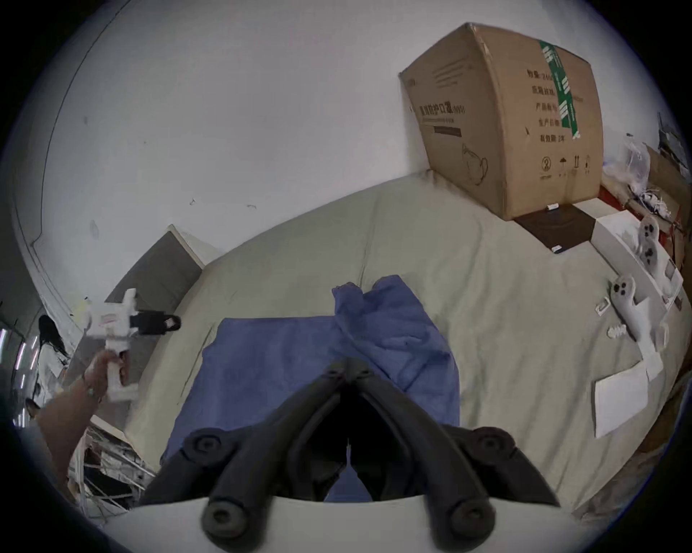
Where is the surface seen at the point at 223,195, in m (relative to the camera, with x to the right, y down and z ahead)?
(-0.660, -0.439, 0.924)

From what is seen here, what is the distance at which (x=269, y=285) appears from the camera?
0.600 metres

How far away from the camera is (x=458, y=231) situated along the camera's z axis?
446 millimetres

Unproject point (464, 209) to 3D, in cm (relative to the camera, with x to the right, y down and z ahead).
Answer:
(33.9, -19.3, 50.5)

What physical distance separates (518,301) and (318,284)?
0.431 metres

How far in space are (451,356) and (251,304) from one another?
53.5cm

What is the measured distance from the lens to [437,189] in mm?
661

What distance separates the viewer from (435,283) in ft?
1.199

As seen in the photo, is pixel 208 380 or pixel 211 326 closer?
pixel 208 380

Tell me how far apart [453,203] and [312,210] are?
0.676 metres

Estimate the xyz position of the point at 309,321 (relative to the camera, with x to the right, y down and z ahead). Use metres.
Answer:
(-0.075, 0.093, 0.415)

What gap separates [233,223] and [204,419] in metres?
1.015

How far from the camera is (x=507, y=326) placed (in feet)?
0.800

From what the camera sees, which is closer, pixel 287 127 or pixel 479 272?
pixel 479 272

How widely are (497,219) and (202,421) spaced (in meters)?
0.848

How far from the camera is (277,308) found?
0.499m

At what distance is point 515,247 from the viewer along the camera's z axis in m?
0.338

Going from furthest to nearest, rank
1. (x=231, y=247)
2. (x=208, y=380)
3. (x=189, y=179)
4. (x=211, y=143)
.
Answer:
(x=231, y=247), (x=189, y=179), (x=211, y=143), (x=208, y=380)

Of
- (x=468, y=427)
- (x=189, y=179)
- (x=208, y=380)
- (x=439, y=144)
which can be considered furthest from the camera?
(x=189, y=179)

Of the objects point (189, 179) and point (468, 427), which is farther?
point (189, 179)

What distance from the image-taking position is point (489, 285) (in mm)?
308

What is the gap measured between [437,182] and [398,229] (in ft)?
1.180

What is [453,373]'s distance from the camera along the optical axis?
0.226 m
